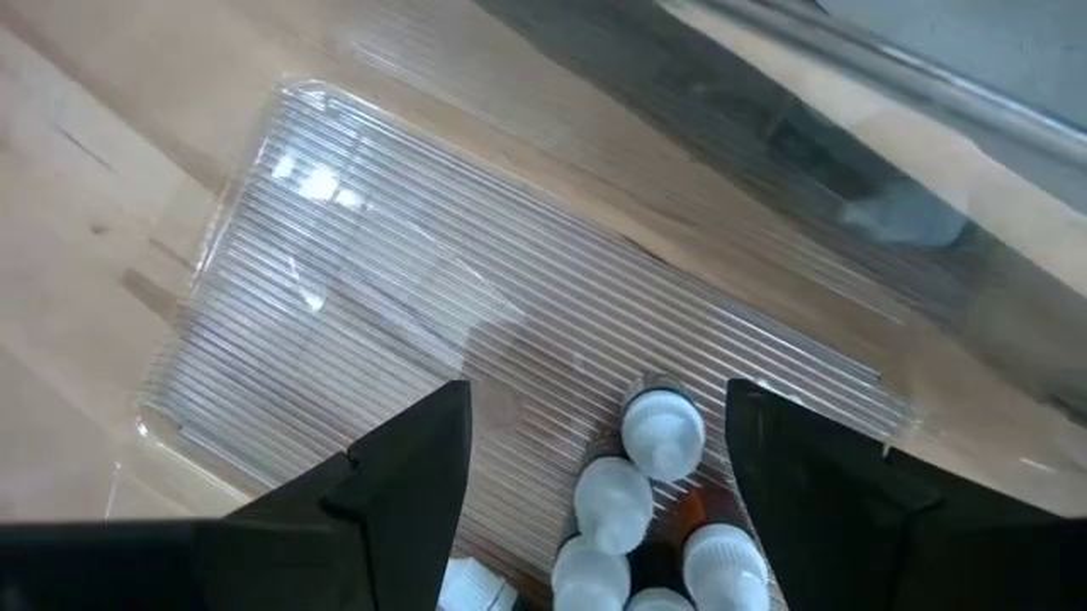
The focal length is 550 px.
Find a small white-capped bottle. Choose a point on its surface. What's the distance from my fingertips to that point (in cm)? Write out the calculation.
Where the fingertips would meet: at (601, 401), depth ~ 10.9 cm
Small white-capped bottle: at (590, 574), depth ~ 12.0 cm
Forward = object depth - fingertip depth = 12.0 - 10.9 = 1.1 cm
Right of the fingertips ~ -0.1 cm
Down from the fingertips ~ 4.0 cm
Straight-line distance = sqrt(forward**2 + right**2 + down**2) = sqrt(1.1**2 + (-0.1)**2 + 4.0**2) = 4.1 cm
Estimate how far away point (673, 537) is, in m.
0.149
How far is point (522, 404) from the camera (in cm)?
16.0
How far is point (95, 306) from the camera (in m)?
0.181
